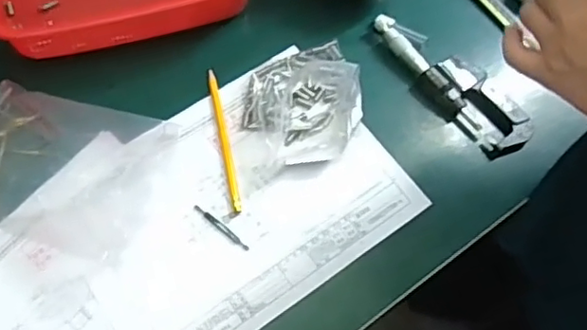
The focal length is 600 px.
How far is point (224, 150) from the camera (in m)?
0.59
